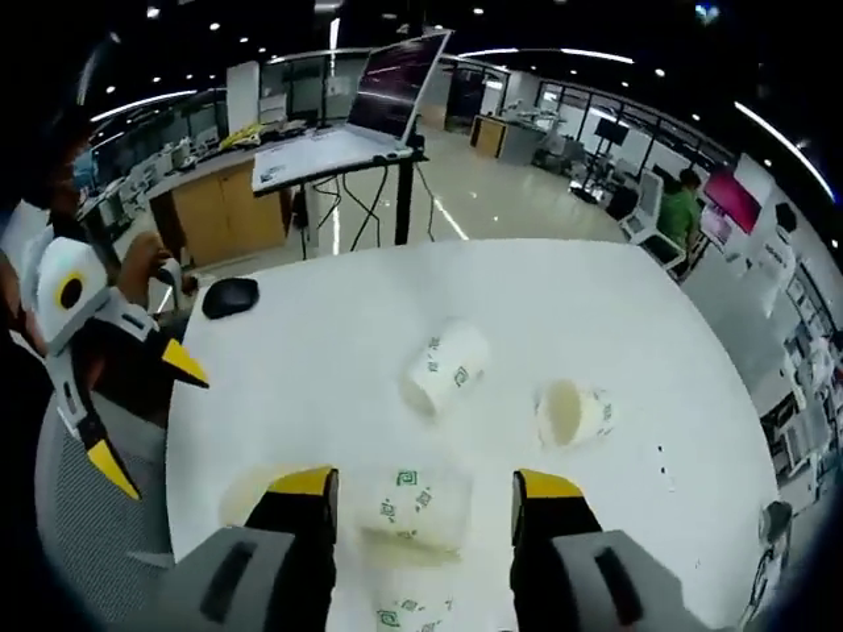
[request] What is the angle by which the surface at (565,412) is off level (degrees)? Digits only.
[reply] 84
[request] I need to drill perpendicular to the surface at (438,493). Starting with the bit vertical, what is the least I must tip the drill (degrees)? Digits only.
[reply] 11
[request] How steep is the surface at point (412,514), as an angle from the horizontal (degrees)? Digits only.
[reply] 25
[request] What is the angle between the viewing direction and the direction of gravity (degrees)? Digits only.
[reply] 43
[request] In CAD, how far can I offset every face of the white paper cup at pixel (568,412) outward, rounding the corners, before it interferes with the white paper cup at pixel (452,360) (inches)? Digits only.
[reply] 3
